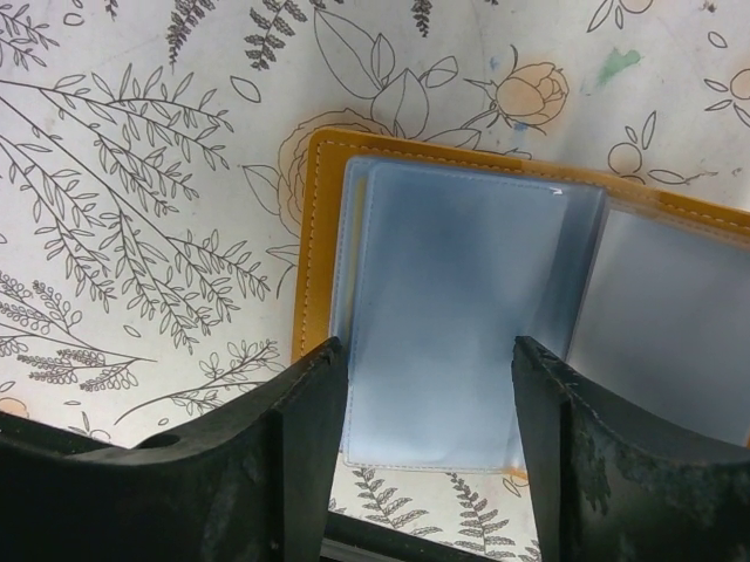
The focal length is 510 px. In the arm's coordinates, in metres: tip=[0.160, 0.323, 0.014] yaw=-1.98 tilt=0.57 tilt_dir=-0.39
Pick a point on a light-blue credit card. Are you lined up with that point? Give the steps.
Light-blue credit card: pixel (448, 294)
Going straight down, the gripper lands at: (429, 349)
Offset right in the picture ≈ 0.005 m
Offset up in the picture ≈ 0.018 m
Picture right, in the arm's axes = (cos(yaw), sin(yaw)) = (cos(-1.98), sin(-1.98)) = (-0.398, -0.917)
Picture up, in the arm's axes = (-sin(yaw), cos(yaw)) = (0.917, -0.398)
Move = offset right * picture right + offset up * picture up = 0.005 * (-0.398, -0.917) + 0.018 * (0.917, -0.398) = (0.015, -0.012) m
New position = tip + move = (0.160, 0.323) + (0.015, -0.012) = (0.175, 0.311) m
Distance to move = sqrt(0.015^2 + (-0.012)^2) = 0.019 m
Lined up (within 0.02 m)? 0.019 < 0.02, so yes
